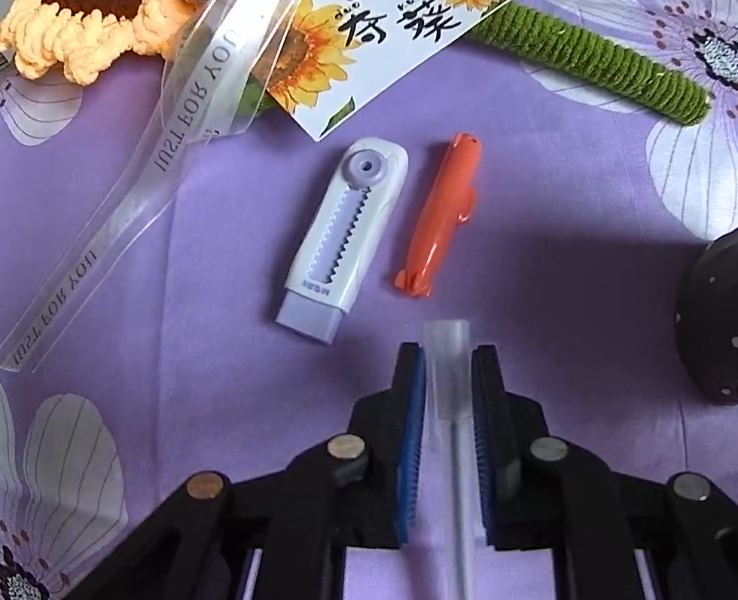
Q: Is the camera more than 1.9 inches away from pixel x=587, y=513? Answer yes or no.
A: Yes.
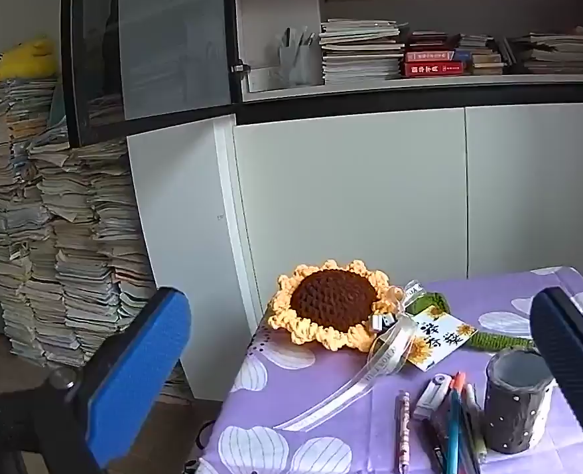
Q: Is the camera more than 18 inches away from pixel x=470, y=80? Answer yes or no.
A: Yes.
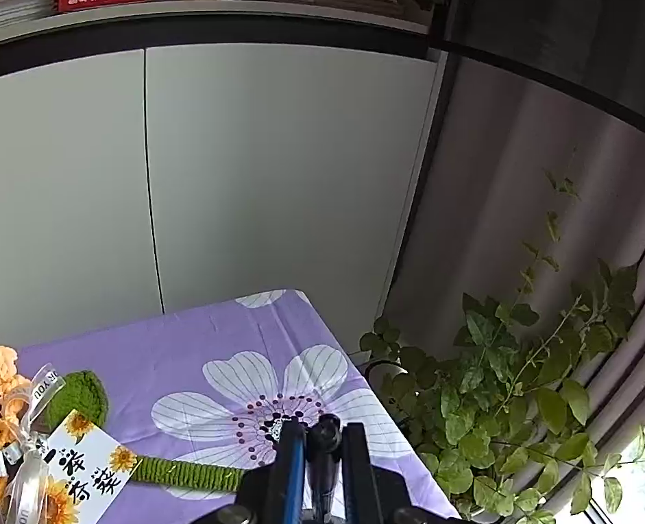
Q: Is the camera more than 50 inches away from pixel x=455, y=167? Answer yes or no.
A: No.
